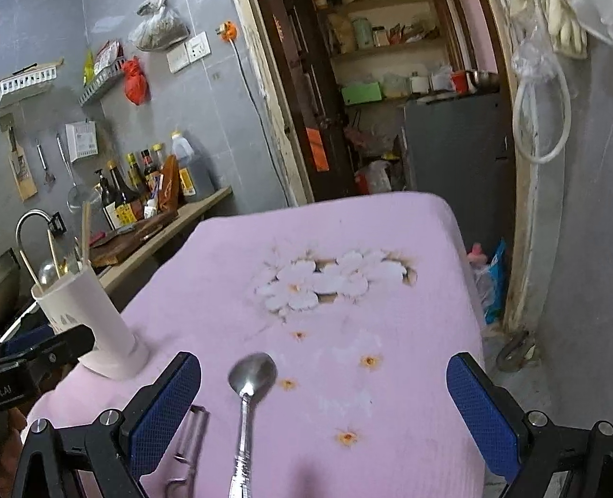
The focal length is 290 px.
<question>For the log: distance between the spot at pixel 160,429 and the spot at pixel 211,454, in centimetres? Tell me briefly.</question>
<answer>Close to 13.4 centimeters.</answer>
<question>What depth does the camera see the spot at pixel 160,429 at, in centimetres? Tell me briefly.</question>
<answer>I'd say 6.8 centimeters.</answer>
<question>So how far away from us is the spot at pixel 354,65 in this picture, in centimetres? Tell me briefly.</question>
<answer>It's 176.1 centimeters away.</answer>
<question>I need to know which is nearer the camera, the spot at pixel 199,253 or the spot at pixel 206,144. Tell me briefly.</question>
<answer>The spot at pixel 199,253 is closer to the camera.</answer>
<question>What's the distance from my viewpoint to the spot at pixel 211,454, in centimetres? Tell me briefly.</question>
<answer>Roughly 16.3 centimeters from the viewpoint.</answer>
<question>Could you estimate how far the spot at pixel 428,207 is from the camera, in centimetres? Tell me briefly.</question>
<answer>Depth: 40.9 centimeters.</answer>
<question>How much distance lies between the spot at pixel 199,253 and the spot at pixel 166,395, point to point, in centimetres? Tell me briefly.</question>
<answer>Estimated: 45.4 centimeters.</answer>
